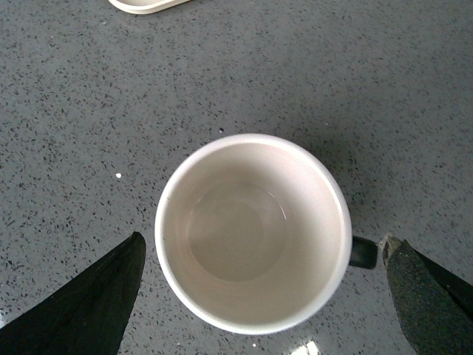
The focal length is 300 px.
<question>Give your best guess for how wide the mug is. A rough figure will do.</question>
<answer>4 in.</answer>
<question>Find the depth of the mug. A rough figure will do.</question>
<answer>9 in.</answer>
